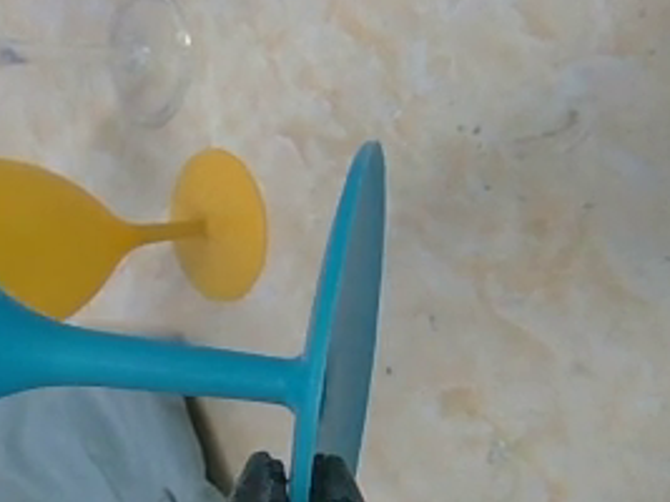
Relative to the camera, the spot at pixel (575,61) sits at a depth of 342mm.
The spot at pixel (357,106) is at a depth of 416mm.
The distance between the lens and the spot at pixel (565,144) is 348mm.
